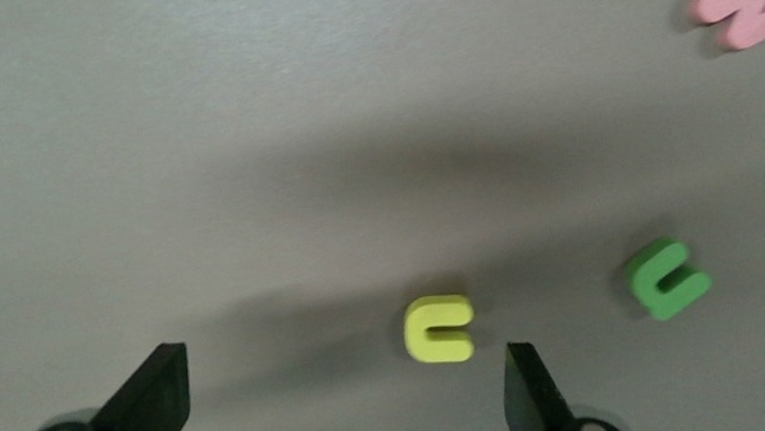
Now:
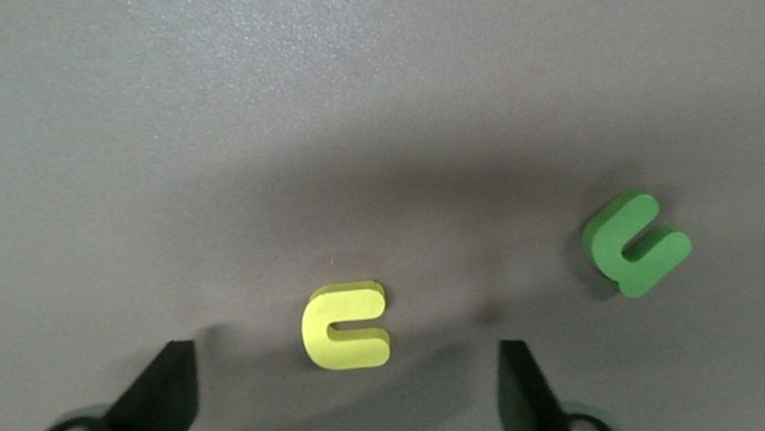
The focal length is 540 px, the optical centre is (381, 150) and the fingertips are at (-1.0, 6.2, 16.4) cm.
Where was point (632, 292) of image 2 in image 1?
[660, 316]
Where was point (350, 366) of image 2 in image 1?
[439, 360]
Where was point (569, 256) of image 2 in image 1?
[613, 284]
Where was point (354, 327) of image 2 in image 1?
[446, 331]
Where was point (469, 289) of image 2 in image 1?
[534, 306]
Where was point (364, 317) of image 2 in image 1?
[454, 324]
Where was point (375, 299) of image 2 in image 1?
[463, 311]
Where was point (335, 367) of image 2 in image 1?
[427, 360]
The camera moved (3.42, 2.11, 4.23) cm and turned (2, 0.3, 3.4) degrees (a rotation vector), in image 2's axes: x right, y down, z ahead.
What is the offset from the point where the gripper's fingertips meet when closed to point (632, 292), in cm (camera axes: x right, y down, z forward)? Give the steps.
Same point in image 1: (660, 316)
Lens distortion: small, but the parallax is too slight for a reliable depth
Depth by eye ~ 15.2 cm
Right of the camera = (x - centre x) * depth / focal length = (632 - 381) * 15.2 / 540 = 7.1 cm
Down from the camera = (y - centre y) * depth / focal length = (292 - 150) * 15.2 / 540 = 4.0 cm
From the fingertips = (right, down, depth) - fingertips = (7.1, 4.0, 15.2) - (-1.0, 6.2, 16.4) = (8.1, -2.2, -1.2) cm
Would closing now pinch that exact spot? no
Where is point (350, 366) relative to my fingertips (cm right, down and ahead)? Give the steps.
Same point in image 1: (439, 360)
Lens distortion: small
Corrected for the turn = (439, 360) rotated by (-2, -0.3, -3.4) degrees = (450, 378)
Shift in x = 450 - 350 = 100 px
Pixels from centre = 450 - 381 = 69 px
Depth = (focal length * move right - pixels from centre * move ahead) / shift = (540 * 3.42 - 69 * 4.23) / 100 = (1846.8 - 291.87) / 100 = 1554.93 / 100 = 15.5 cm
Right of the camera = (x - centre x) * depth / focal length = (350 - 381) * 15.5 / 540 = -0.9 cm
Down from the camera = (y - centre y) * depth / focal length = (366 - 150) * 15.5 / 540 = 6.2 cm
From the fingertips = (right, down, depth) - fingertips = (-0.9, 6.2, 15.5) - (-1.0, 6.2, 16.4) = (0.1, 0.0, -0.9) cm
Would closing now pinch that exact spot? yes
